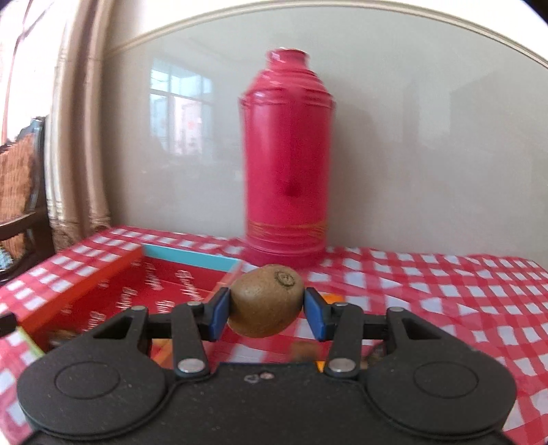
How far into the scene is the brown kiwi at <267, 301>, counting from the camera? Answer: around 11.5 centimeters
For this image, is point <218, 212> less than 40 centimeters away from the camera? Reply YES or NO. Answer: NO
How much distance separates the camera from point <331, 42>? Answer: around 39.7 centimeters
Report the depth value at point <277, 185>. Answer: around 36.1 centimeters
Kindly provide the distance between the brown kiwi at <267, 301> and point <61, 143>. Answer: around 70.9 centimeters
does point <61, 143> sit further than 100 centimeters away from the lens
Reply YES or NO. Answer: NO
